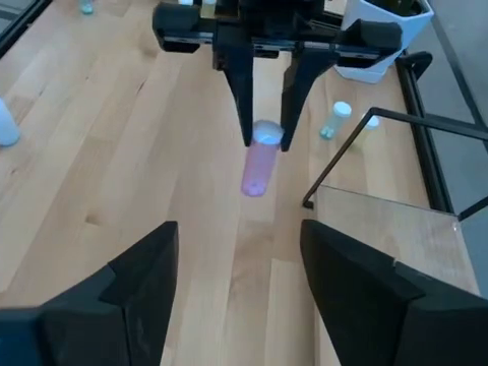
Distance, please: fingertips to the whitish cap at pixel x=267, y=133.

6 inches

